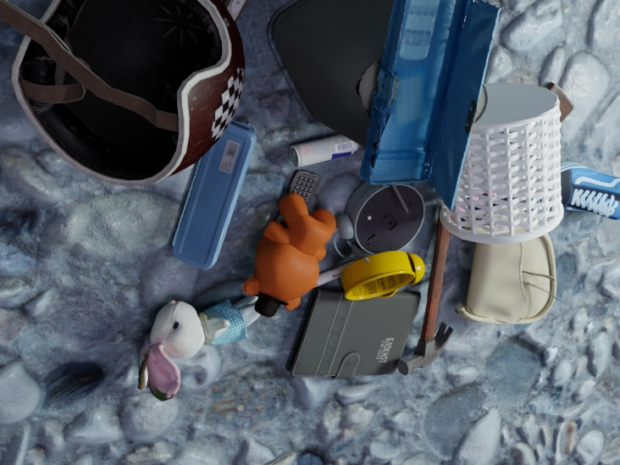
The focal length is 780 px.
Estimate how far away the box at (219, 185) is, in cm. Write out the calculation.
Endpoints: (235, 120), (188, 264)
Actual size ≈ 20.8 cm
Apparent size = √((235 - 188)² + (264 - 120)²) = 151 px
Depth = focal length × actual size / apparent size = 780 × 20.8 / 151 = 107.4 cm
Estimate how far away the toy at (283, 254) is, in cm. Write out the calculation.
Endpoints: (301, 196), (261, 315)
Actual size ≈ 17.9 cm
Apparent size = √((301 - 261)² + (315 - 196)²) = 126 px
Depth = focal length × actual size / apparent size = 780 × 17.9 / 126 = 110.8 cm
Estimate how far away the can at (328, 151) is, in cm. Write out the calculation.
Endpoints: (292, 158), (356, 142)
Actual size ≈ 9.4 cm
Apparent size = √((356 - 292)² + (158 - 142)²) = 66 px
Depth = focal length × actual size / apparent size = 780 × 9.4 / 66 = 111.1 cm
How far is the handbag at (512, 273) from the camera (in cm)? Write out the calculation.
Endpoints: (458, 304), (553, 303)
Actual size ≈ 16.3 cm
Apparent size = √((553 - 458)² + (304 - 303)²) = 95 px
Depth = focal length × actual size / apparent size = 780 × 16.3 / 95 = 133.8 cm
